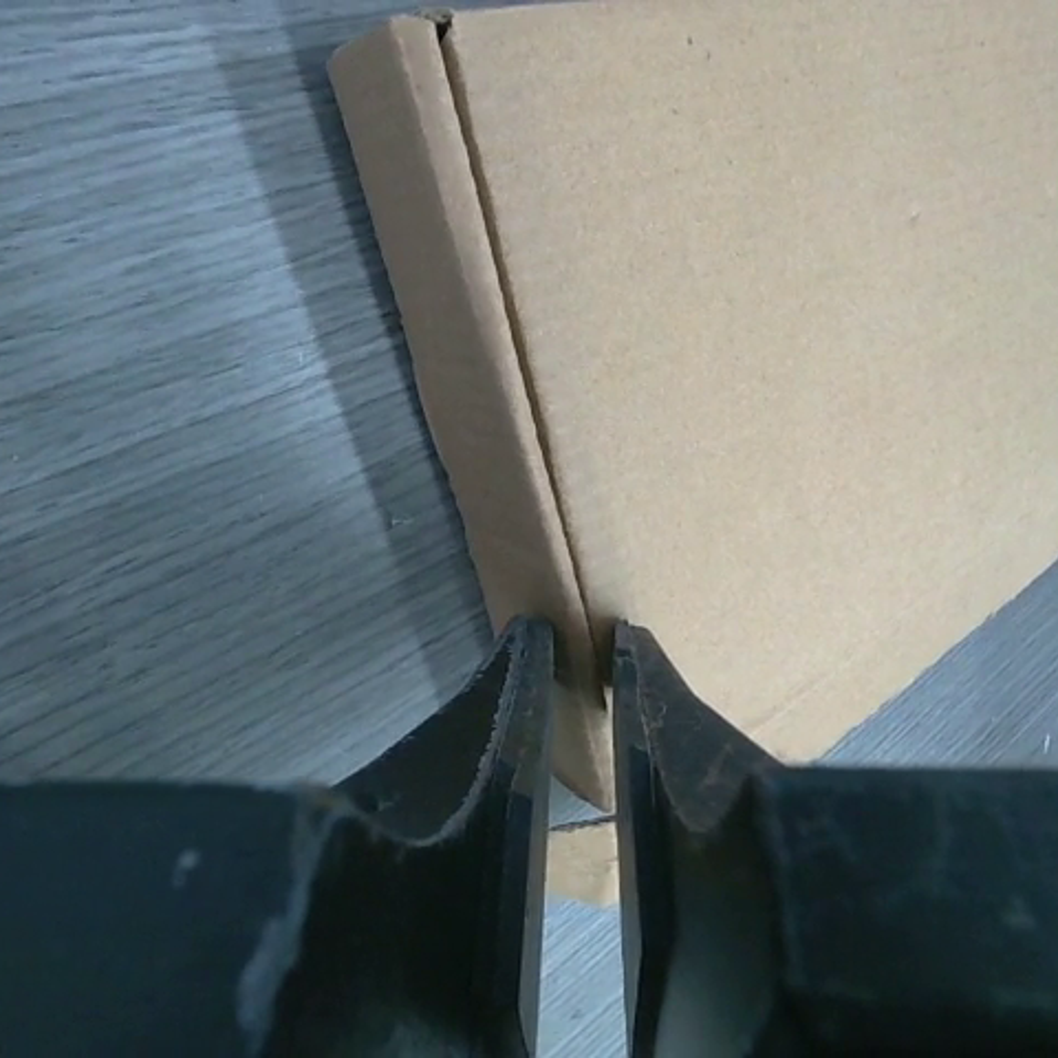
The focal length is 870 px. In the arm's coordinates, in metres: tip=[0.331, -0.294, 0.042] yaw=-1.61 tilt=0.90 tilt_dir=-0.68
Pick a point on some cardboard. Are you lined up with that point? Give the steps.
Cardboard: at (761, 276)
Going straight down, the gripper lands at: (575, 637)
Error right in the picture ≈ 0.042 m
Error up in the picture ≈ 0.064 m
Picture right, in the arm's axes = (cos(yaw), sin(yaw)) = (cos(-1.61), sin(-1.61)) = (-0.039, -0.999)
Picture up, in the arm's axes = (-sin(yaw), cos(yaw)) = (0.999, -0.039)
Move = error right · picture right + error up · picture up = 0.042 · (-0.039, -0.999) + 0.064 · (0.999, -0.039) = (0.062, -0.044) m
New position = tip + move = (0.331, -0.294) + (0.062, -0.044) = (0.393, -0.338) m
Length of the move = √(0.062² + (-0.044)²) = 0.076 m
Lined up (within 0.02 m)? 0.076 ≥ 0.02, so no
